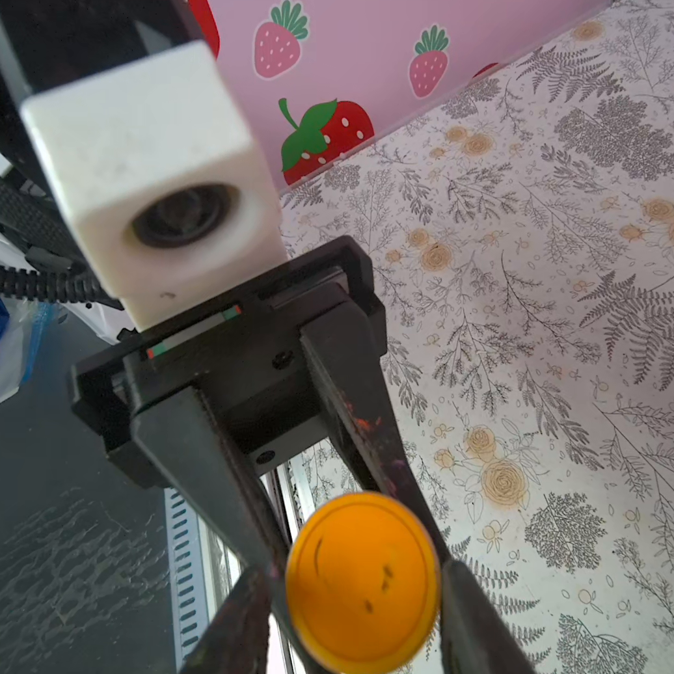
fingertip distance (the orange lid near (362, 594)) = 0.5 in
